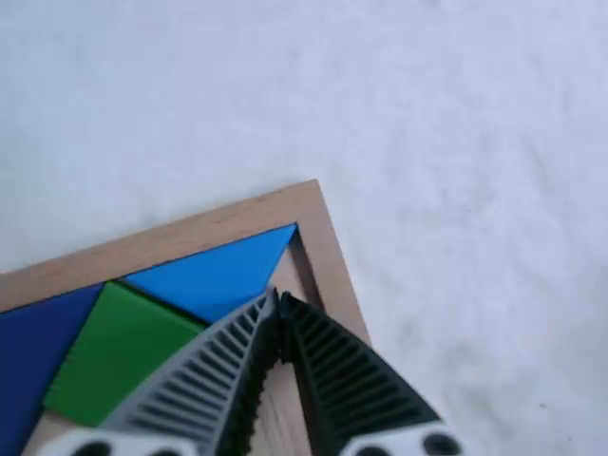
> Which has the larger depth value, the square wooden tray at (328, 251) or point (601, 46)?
point (601, 46)
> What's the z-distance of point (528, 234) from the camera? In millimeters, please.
137
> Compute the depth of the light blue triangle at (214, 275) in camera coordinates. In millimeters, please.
121
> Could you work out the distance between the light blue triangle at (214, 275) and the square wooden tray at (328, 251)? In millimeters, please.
33
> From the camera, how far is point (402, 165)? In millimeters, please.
136
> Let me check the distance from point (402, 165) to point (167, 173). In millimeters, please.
73
